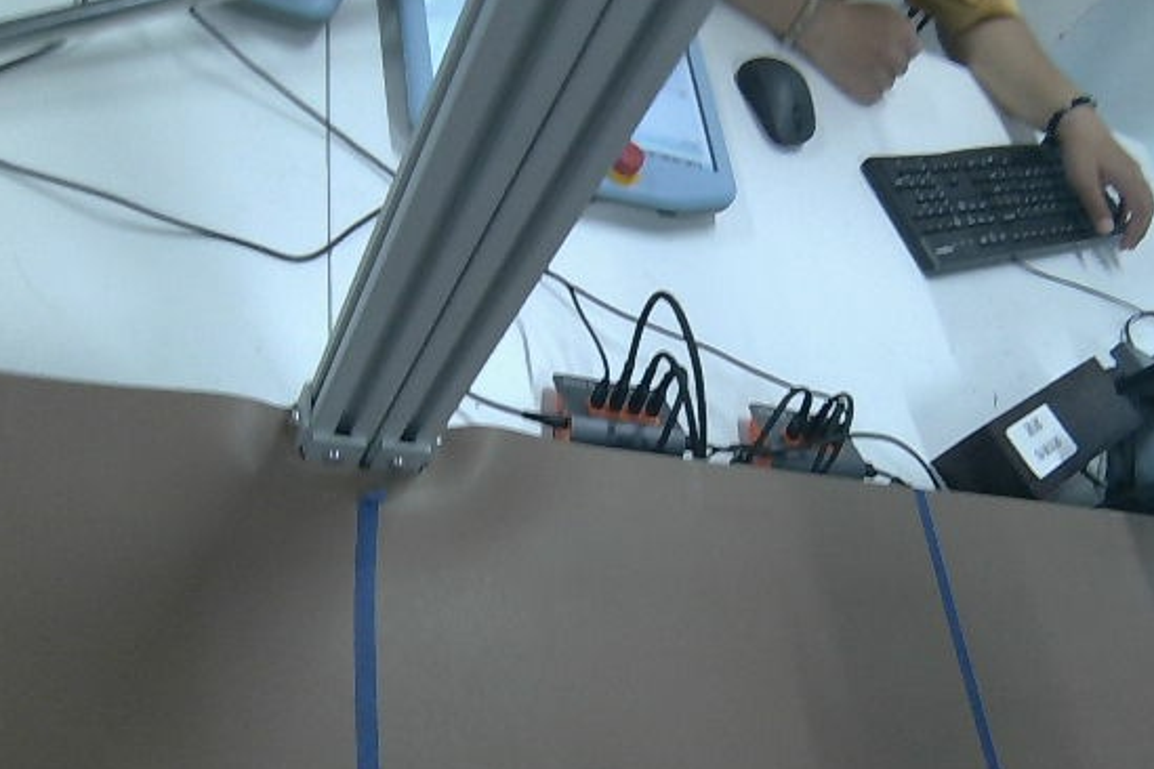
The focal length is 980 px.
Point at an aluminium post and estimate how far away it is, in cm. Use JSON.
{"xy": [499, 223], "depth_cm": 36.5}
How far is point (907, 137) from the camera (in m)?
1.142
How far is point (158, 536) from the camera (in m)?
0.443
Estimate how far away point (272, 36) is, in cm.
75.0
